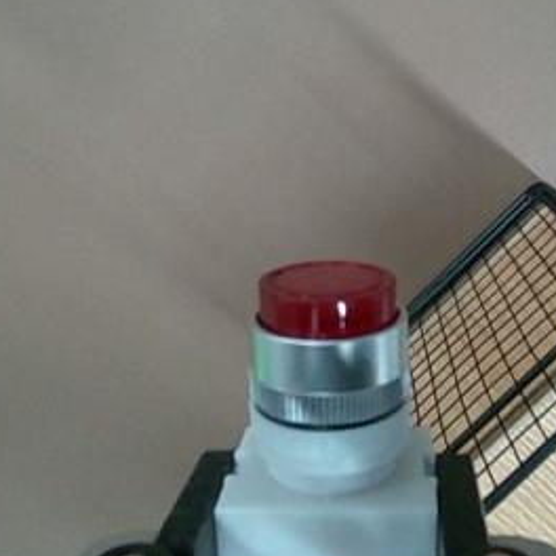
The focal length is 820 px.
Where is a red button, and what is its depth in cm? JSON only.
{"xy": [329, 300], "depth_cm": 13.1}
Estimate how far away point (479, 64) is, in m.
0.440
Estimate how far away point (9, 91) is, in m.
0.431
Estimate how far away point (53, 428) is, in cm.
48.3
